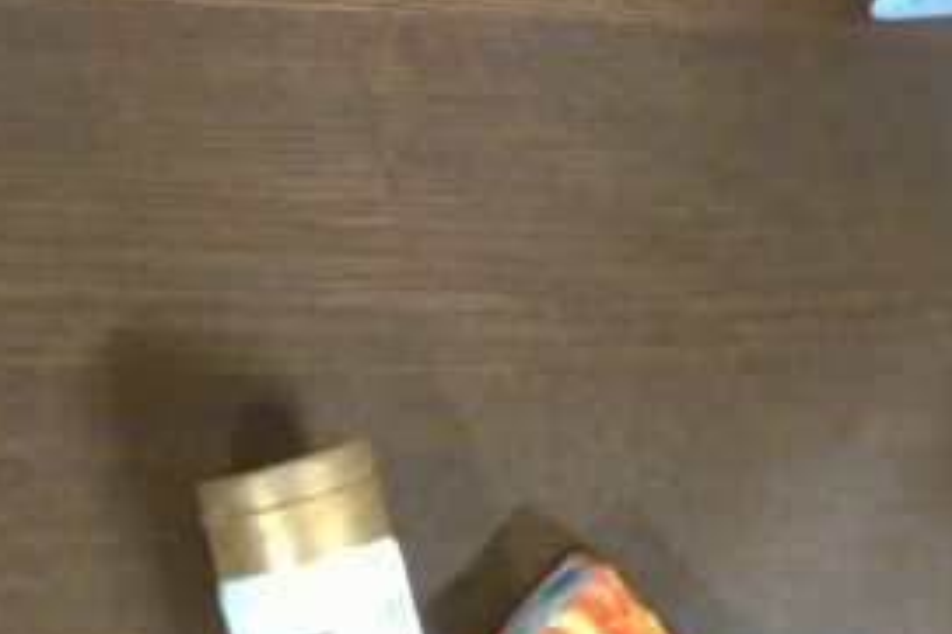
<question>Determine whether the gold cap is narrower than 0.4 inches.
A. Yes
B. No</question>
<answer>B.</answer>
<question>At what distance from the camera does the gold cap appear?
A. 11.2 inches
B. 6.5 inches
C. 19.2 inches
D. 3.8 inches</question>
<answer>A.</answer>
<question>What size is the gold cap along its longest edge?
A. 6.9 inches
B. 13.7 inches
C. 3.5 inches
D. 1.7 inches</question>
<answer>D.</answer>
